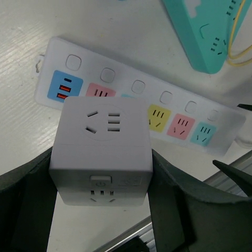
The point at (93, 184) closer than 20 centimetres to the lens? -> Yes
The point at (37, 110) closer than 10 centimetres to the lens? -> No
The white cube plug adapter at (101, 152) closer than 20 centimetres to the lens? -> Yes
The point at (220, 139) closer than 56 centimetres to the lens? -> Yes
